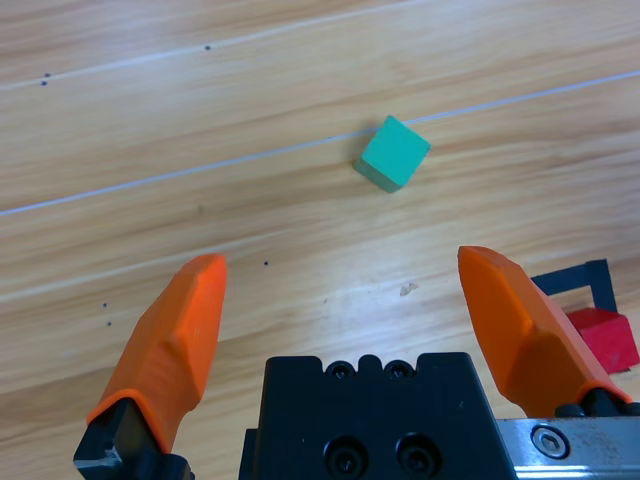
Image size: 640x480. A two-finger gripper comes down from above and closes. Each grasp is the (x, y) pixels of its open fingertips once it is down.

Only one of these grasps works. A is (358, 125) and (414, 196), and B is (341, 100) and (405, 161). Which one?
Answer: A

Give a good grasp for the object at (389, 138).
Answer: [[356, 137], [418, 181]]

